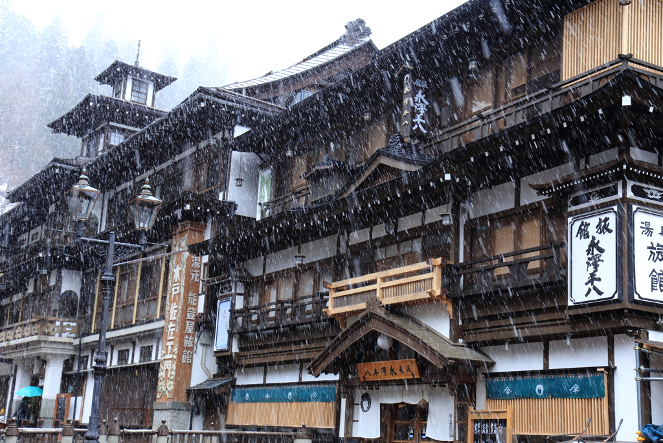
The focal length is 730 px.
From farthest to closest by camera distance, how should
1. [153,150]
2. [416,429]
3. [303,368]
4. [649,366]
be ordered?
[153,150] > [303,368] > [416,429] > [649,366]

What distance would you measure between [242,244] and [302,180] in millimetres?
2849

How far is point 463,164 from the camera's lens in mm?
15422

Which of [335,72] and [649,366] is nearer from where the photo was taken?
[649,366]

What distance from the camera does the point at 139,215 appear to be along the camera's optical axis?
14602 millimetres

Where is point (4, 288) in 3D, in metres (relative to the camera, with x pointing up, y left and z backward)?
(-3.73, 18.11, -40.16)

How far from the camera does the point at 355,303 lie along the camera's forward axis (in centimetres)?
1784

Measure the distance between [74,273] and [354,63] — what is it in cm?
1684

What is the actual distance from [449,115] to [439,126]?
42 cm

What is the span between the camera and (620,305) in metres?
12.0

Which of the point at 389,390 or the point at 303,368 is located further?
the point at 303,368

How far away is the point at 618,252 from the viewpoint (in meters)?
12.3

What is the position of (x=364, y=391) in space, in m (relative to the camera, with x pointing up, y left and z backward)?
(-4.20, -0.81, -17.95)

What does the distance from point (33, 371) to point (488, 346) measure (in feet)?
89.1

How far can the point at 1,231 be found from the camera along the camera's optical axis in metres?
45.5

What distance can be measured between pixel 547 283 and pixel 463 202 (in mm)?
3301

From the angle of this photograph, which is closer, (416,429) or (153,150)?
(416,429)

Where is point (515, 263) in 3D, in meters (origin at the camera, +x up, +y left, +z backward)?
(-0.81, -3.61, -14.23)

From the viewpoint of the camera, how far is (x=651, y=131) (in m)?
13.1

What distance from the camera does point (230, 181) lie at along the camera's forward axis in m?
25.8

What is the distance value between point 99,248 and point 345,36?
66.9ft

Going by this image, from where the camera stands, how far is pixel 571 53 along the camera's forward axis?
595 inches

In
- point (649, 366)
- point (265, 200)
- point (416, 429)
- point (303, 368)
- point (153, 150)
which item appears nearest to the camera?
point (649, 366)
